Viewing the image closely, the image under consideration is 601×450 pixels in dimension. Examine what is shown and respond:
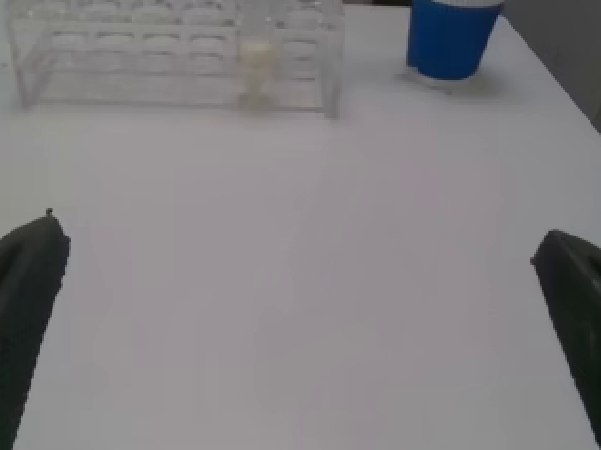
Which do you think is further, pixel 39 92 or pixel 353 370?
pixel 39 92

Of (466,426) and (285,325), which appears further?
(285,325)

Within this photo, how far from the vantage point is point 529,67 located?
57.1cm

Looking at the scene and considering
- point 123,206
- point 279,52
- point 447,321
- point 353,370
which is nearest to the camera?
point 353,370

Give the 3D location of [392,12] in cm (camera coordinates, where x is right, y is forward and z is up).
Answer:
(9.0, 65.0, 21.3)

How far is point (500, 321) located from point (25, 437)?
0.230 meters

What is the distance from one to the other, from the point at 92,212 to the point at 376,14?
40.1 centimetres

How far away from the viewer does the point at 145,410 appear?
0.255 metres

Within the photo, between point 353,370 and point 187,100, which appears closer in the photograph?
point 353,370

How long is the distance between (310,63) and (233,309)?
0.246 m

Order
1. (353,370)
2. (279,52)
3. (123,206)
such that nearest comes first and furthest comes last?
(353,370), (123,206), (279,52)

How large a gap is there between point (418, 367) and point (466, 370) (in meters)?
0.022

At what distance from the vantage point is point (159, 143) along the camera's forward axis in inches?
16.83

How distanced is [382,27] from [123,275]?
1.338 ft

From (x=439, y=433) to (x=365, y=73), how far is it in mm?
352

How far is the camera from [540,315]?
12.76 inches

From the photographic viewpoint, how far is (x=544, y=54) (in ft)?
5.232

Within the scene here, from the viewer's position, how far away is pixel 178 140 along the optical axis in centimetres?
43.4

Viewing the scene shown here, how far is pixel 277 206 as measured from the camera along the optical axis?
1.249ft

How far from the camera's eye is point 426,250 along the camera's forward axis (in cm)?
35.8

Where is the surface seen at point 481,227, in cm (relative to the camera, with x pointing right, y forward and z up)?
(10.7, 37.9, -0.2)

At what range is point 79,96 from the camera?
1.539 feet

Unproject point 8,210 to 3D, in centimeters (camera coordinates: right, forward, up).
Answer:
(-17.4, 35.7, 0.9)
